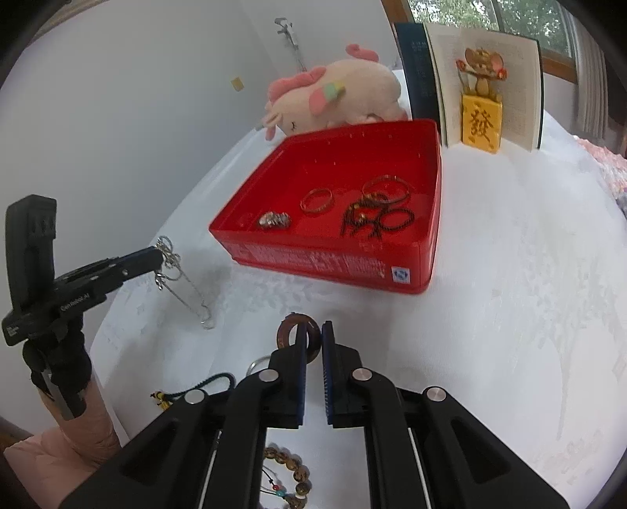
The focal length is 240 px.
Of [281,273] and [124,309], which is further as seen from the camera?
[124,309]

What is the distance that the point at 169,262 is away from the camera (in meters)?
0.183

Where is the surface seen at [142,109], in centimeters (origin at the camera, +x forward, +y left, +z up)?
(77.3, 84.8, 78.5)

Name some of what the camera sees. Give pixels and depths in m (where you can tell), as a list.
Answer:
- brown ring (292, 331)
- silver chain (184, 282)
- gold plaque (481, 123): 0.254 m

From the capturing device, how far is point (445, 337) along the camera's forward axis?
167 millimetres

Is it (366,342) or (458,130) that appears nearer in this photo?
(366,342)

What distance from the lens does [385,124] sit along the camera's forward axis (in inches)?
11.27

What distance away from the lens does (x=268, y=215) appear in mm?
334

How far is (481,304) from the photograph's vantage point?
0.168 m

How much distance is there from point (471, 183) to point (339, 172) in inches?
8.01

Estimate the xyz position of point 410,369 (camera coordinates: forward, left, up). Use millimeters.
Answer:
(164, -76, -80)

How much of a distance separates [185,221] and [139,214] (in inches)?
28.86

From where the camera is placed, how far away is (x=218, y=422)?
64mm

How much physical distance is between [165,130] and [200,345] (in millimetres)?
1224

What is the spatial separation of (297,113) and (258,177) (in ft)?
0.612

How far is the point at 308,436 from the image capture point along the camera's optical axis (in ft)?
0.518

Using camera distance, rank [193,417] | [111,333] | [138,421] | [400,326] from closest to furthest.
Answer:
[193,417] → [400,326] → [138,421] → [111,333]

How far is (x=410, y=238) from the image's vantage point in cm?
23.7
